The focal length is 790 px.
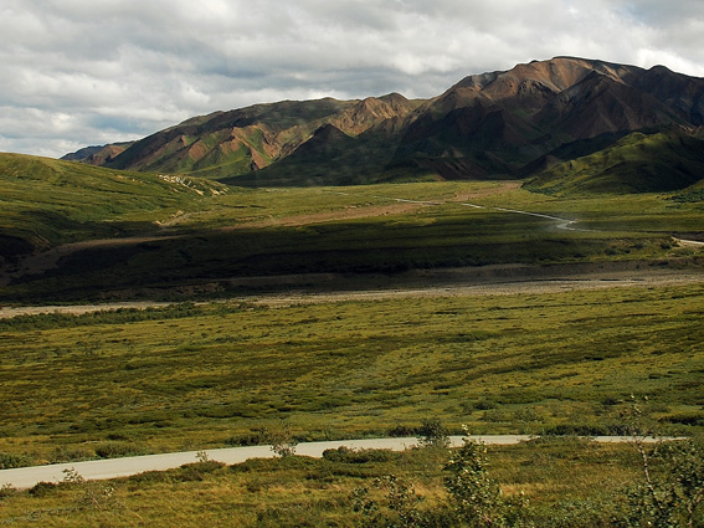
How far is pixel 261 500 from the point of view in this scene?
124ft

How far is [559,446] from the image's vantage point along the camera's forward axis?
45324 mm

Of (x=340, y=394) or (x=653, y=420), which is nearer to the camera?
(x=653, y=420)

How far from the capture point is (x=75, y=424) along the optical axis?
6943 centimetres

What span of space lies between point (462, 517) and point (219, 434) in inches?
1463

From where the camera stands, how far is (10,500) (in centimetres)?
4295

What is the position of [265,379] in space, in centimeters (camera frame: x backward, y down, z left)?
(-8283, 1082, 753)

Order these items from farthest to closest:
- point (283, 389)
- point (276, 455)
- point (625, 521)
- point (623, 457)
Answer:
1. point (283, 389)
2. point (276, 455)
3. point (623, 457)
4. point (625, 521)

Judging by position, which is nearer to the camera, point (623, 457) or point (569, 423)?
point (623, 457)

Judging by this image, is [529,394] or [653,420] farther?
[529,394]

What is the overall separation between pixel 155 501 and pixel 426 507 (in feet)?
43.0

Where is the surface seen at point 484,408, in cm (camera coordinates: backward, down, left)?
(-6226, 1102, -1061)

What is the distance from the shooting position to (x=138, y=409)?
241ft

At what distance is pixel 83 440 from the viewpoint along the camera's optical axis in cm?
6131

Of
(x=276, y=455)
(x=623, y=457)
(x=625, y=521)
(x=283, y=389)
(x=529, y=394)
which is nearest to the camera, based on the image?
(x=625, y=521)

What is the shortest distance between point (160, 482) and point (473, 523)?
2447 centimetres

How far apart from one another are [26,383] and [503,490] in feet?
220

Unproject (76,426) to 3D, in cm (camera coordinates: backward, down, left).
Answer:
(-6841, 1181, 1984)

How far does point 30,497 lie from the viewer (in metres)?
43.2

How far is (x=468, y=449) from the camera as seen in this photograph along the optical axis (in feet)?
78.7

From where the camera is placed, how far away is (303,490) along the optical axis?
39549 millimetres

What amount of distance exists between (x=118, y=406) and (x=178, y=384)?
8566 mm

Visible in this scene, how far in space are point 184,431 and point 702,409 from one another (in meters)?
36.7
